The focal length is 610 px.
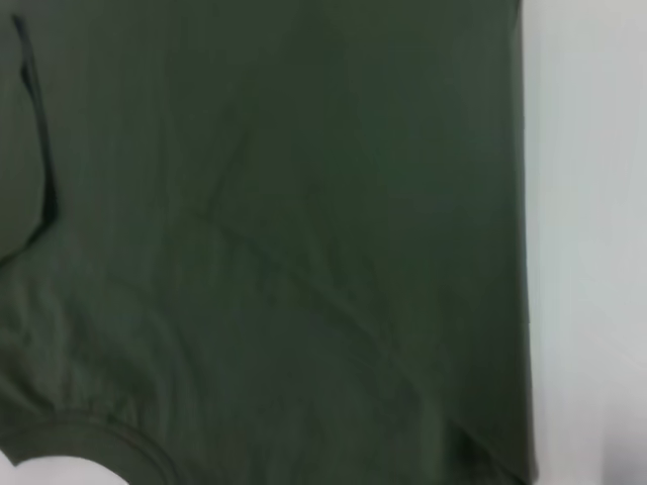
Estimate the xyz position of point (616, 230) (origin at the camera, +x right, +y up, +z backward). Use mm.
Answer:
(98, 5, -212)

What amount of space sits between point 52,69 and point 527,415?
15.51 inches

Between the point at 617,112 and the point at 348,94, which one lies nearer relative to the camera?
the point at 617,112

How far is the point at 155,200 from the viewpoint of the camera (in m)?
0.357

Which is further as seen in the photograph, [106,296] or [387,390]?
[106,296]

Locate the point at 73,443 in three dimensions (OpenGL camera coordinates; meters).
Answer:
(-0.155, -0.121, -0.374)

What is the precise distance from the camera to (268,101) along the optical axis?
30.9 cm

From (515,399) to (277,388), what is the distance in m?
0.112

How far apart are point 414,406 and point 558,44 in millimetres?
149

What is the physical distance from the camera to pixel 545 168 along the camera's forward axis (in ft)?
0.739

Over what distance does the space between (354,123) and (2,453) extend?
34.7 centimetres

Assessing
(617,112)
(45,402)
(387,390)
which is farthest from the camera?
(45,402)

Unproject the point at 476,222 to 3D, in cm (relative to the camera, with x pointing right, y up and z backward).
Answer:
(5.7, 0.8, -23.8)

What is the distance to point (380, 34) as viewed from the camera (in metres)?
0.271

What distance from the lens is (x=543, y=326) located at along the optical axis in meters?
0.222

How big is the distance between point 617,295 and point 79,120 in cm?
35.0

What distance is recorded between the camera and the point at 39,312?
41.4cm

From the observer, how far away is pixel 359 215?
26.9cm

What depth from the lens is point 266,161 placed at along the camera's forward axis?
0.305 meters

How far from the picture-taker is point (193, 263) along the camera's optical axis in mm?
330

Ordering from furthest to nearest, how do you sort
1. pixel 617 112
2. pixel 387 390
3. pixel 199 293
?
pixel 199 293 → pixel 387 390 → pixel 617 112

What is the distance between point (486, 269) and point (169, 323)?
0.600ft

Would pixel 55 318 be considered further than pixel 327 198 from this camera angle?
Yes
